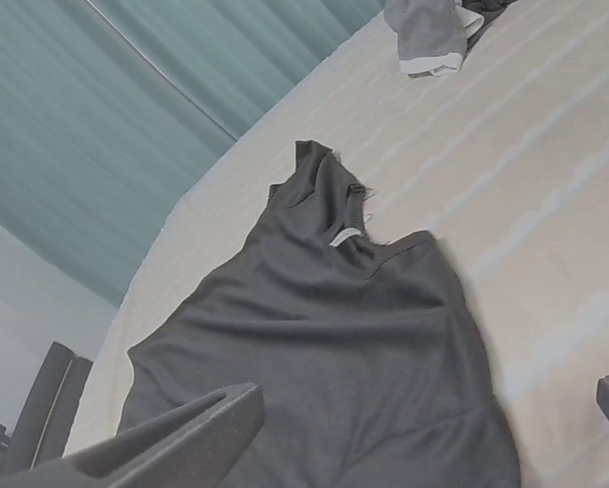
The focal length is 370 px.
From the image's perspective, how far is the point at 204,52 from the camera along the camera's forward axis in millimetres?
1679

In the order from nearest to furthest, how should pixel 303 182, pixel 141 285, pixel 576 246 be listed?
pixel 576 246
pixel 303 182
pixel 141 285

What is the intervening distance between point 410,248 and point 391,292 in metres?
0.035

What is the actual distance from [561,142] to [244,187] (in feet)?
2.517

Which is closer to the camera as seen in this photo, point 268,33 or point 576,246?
point 576,246

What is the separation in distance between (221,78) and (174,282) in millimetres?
1260

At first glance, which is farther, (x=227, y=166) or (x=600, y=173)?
(x=227, y=166)

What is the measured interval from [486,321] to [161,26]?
1945 mm

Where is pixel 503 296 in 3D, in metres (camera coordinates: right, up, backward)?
(0.116, -0.034, -0.196)

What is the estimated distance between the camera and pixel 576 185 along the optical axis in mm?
188

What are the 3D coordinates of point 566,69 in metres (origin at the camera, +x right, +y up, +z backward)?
(0.233, 0.162, -0.252)

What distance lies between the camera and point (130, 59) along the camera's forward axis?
170.6cm

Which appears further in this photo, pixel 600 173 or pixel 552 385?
pixel 600 173

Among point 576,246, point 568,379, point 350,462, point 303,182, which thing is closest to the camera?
point 568,379

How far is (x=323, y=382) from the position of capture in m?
0.282

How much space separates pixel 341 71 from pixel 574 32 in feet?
2.489

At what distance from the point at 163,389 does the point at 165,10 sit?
1.702 metres

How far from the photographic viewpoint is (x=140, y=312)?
3.235ft

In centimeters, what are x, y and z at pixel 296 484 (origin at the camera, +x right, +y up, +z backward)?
(-1.5, -17.6, -25.2)

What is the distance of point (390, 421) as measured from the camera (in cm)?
21.3

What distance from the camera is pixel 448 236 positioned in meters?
0.265

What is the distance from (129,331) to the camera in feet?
3.192

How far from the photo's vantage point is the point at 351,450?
0.749ft
